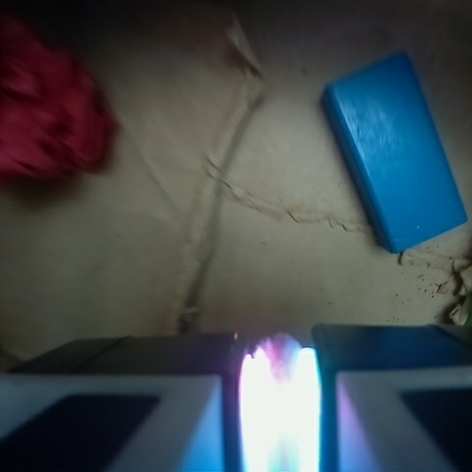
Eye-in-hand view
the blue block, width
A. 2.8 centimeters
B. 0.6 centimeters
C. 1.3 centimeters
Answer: A
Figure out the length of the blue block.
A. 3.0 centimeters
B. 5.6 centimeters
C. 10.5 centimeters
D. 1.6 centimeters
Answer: B
